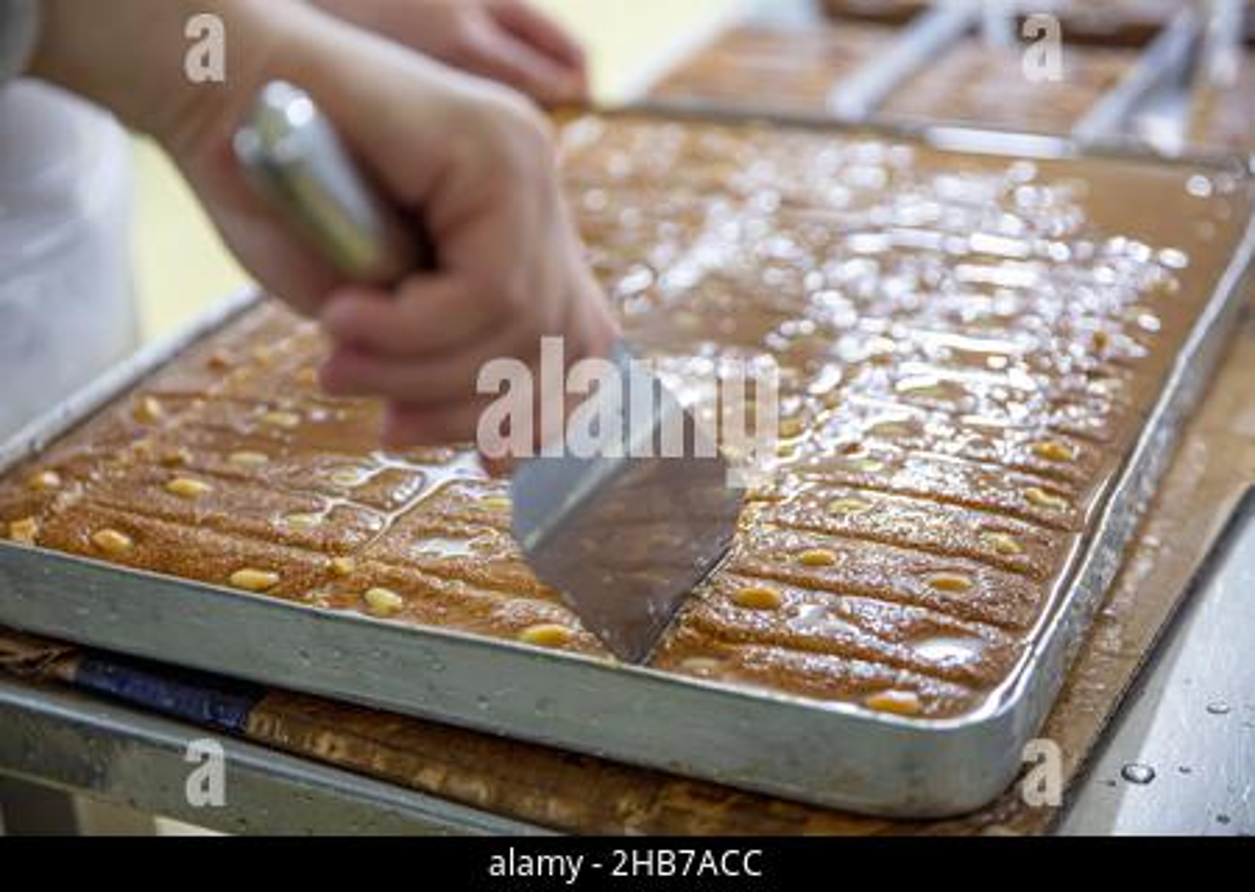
Distance of the stainless steel handle @ x=324, y=190 from camera < 210 cm?
A) No
B) Yes
Answer:
B) Yes
Could you work out the distance between point x=1027, y=547 and the stainless steel handle @ x=324, y=190?
A) 56 cm
B) 16 cm
C) 37 cm
D) 24 cm
Answer:
C) 37 cm
How far back from the lens is the metal spatula @ x=564, y=497?
A) 53 cm
B) 101 cm
Answer:
B) 101 cm
Find the depth of point x=907, y=600.
A) 49 cm
B) 104 cm
Answer:
B) 104 cm
